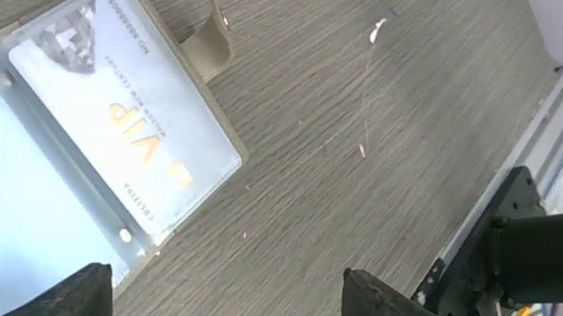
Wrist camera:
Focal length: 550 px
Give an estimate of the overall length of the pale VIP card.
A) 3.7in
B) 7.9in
A
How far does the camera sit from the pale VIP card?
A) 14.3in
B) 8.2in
B
